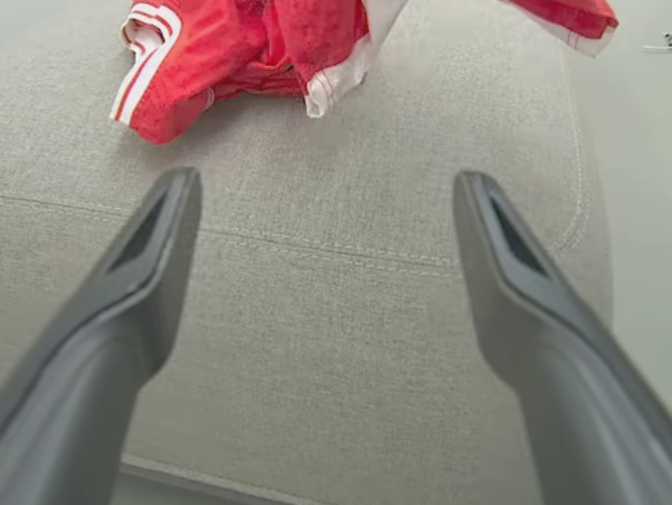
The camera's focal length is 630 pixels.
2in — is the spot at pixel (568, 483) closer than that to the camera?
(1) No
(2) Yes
(1)

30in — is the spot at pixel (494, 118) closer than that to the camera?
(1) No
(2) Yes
(2)

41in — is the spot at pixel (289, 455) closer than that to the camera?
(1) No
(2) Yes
(2)

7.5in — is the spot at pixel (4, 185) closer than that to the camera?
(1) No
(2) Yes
(1)

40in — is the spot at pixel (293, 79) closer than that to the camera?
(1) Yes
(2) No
(1)

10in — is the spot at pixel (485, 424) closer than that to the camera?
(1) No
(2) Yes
(1)

